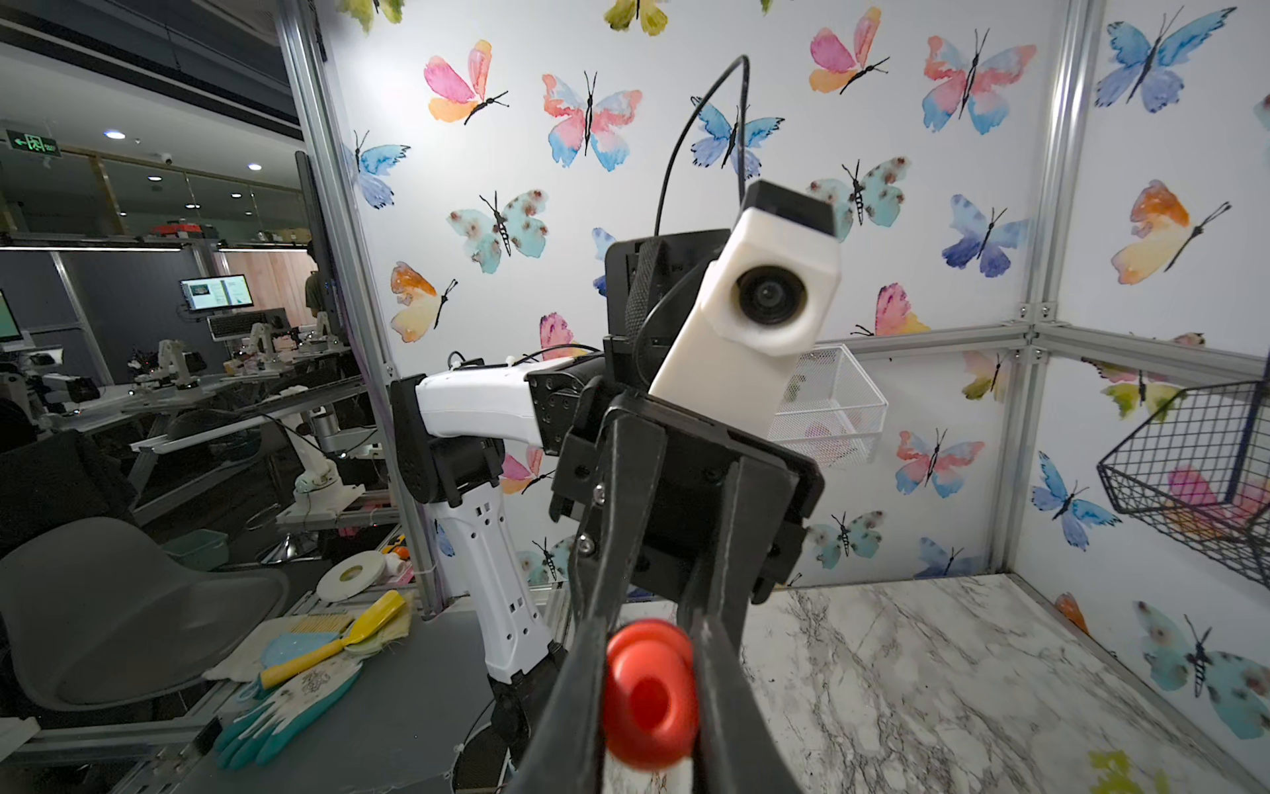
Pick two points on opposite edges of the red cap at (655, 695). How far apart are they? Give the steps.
Actual size ≈ 1.5 cm
Edges: (605, 695), (695, 695)
Size in pixels = 695 - 605 = 90 px
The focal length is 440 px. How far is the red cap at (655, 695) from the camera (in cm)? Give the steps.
Depth = focal length * actual size / size in pixels = 440 * 1.5 / 90 = 7.3 cm
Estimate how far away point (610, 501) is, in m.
0.132
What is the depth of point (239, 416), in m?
0.709
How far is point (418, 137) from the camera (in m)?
0.629
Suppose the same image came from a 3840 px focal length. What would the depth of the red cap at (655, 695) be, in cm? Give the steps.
Depth = focal length * actual size / size in pixels = 3840 * 1.5 / 90 = 64.0 cm
